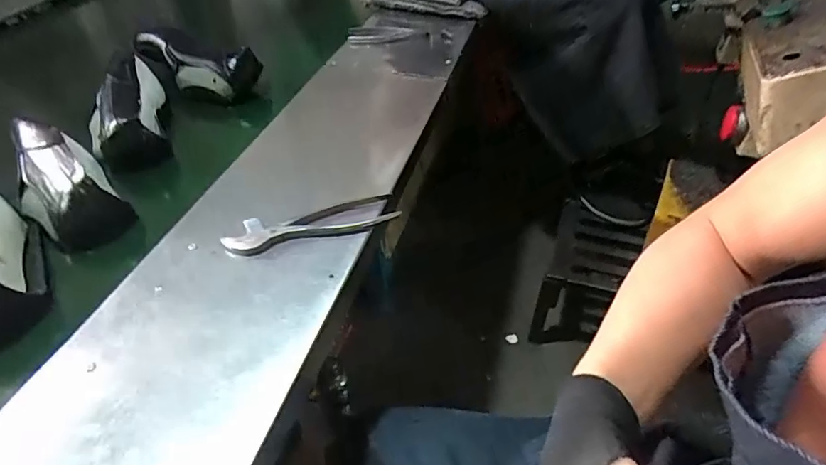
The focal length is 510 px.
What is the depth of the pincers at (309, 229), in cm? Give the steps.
Endpoints: (226, 248), (399, 211)
True span ≈ 20.0 cm
Span in the image = √((399 - 226)² + (248 - 211)²) = 177 px
Depth = focal length × true span / span in the image = 510 × 20.0 / 177 = 57.6 cm
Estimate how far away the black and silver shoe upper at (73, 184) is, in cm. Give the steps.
Endpoints: (12, 119), (125, 232)
True span ≈ 20.3 cm
Span in the image = √((125 - 12)² + (232 - 119)²) = 160 px
Depth = focal length × true span / span in the image = 510 × 20.3 / 160 = 64.7 cm
